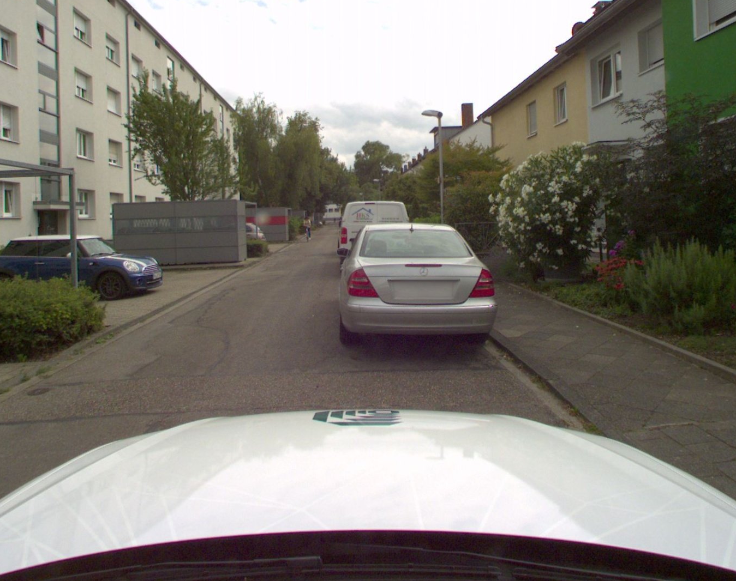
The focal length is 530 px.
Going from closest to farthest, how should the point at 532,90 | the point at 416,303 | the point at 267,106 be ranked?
the point at 416,303, the point at 532,90, the point at 267,106

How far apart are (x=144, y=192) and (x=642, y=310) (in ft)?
101

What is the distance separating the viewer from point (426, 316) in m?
5.59

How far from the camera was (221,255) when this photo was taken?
1895 centimetres

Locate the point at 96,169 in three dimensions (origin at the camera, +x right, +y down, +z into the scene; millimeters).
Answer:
(-13468, -5903, 25069)

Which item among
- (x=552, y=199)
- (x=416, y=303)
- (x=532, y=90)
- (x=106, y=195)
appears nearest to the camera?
(x=416, y=303)

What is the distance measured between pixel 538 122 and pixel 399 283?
1499 centimetres

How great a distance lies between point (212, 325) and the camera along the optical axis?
795 cm

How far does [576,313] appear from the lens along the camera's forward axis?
755 cm

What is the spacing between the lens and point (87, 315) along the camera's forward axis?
6.99 meters

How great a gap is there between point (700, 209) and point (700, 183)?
0.38 metres

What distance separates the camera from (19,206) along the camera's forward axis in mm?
19152

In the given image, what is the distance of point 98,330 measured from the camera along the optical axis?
7333mm

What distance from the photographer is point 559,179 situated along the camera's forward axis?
911 cm

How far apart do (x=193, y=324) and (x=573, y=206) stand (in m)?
6.36

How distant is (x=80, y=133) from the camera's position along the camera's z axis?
24.0 m

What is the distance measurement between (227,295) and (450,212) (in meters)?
7.01

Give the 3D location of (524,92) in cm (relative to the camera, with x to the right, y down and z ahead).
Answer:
(584, -735, 1921)

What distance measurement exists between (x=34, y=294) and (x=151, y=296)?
5135mm

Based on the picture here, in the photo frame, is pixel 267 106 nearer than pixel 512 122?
No

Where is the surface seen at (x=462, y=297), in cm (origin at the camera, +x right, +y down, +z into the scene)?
(97, 5, 566)

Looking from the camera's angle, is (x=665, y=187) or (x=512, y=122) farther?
(x=512, y=122)

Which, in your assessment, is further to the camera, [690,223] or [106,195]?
[106,195]
